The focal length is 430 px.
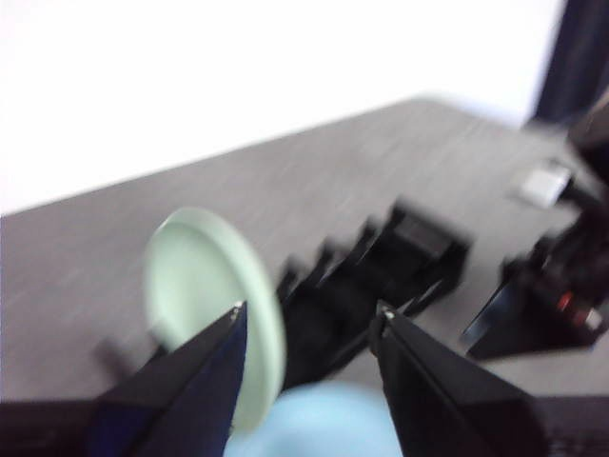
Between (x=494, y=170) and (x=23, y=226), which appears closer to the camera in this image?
(x=23, y=226)

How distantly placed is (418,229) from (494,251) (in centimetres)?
15.6

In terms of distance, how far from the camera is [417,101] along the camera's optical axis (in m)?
1.17

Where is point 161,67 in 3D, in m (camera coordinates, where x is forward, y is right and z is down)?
(0.724, -0.251, -0.270)

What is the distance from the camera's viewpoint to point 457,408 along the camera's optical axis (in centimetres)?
7.7

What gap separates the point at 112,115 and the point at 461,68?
3.183 ft

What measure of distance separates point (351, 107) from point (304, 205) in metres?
0.41

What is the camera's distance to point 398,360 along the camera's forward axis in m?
0.11

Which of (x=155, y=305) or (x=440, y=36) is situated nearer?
(x=155, y=305)

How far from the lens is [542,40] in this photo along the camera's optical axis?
4.803 ft

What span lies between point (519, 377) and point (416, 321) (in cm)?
12.3

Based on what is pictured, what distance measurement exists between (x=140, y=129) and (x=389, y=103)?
0.66 metres

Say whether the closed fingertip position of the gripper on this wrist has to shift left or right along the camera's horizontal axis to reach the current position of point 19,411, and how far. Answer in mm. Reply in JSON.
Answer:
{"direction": "left", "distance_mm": 38}

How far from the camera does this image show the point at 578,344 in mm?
304

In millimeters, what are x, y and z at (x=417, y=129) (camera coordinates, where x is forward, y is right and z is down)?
(1006, 245, -231)

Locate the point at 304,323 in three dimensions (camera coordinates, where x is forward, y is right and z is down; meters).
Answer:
(0.496, -0.008, 0.108)

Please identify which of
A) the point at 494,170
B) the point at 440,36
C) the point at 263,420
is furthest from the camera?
the point at 440,36

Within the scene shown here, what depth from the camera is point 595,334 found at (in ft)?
0.97

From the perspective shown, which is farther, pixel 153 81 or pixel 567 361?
pixel 153 81

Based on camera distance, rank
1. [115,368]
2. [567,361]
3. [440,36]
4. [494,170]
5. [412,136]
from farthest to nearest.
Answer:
[440,36]
[412,136]
[494,170]
[567,361]
[115,368]

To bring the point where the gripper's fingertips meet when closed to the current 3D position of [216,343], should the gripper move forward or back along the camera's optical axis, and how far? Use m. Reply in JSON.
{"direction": "back", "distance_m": 0.031}

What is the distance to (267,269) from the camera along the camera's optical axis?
0.60 meters

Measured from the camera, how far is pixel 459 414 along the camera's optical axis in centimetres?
7.6

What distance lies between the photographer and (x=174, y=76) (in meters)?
0.74

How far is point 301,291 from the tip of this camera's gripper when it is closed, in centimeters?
39.1

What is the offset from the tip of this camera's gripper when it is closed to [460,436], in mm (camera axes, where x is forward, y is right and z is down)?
(-56, 26, 10)

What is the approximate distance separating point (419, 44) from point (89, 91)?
0.79 m
